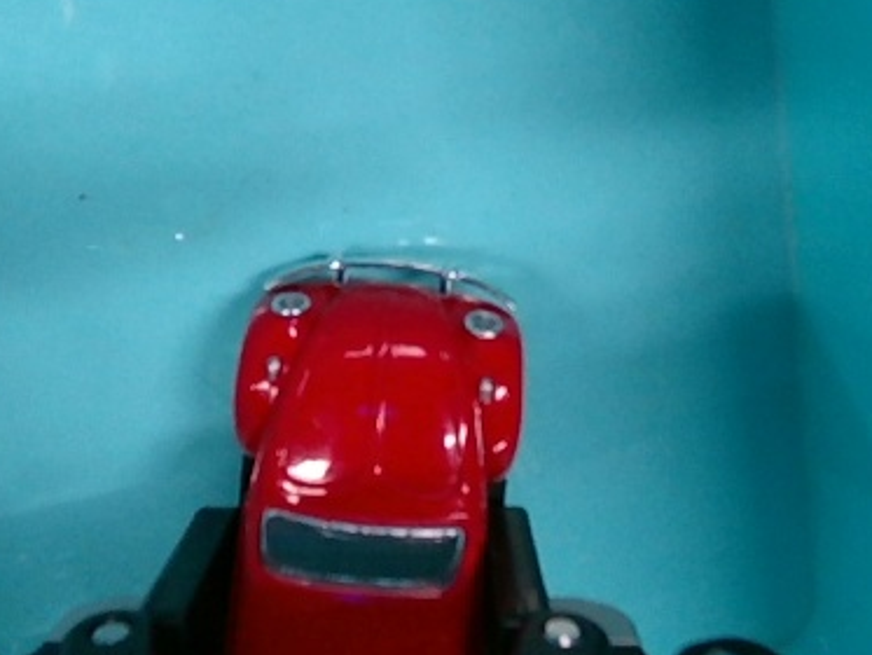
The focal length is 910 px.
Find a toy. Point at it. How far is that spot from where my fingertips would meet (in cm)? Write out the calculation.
Where the fingertips would meet: pixel (364, 560), depth ≈ 16.4 cm
Toy: pixel (372, 532), depth ≈ 12.6 cm
Ahead = object depth - fingertip depth = 12.6 - 16.4 = -3.8 cm
Right of the fingertips ≈ 0.4 cm
Down from the fingertips ≈ -1.8 cm
Straight-line distance = √(ahead² + right² + down²) = √((-3.8)² + 0.4² + (-1.8)²) = 4.2 cm
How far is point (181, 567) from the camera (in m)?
0.14
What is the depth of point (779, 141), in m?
0.18
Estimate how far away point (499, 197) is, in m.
0.17
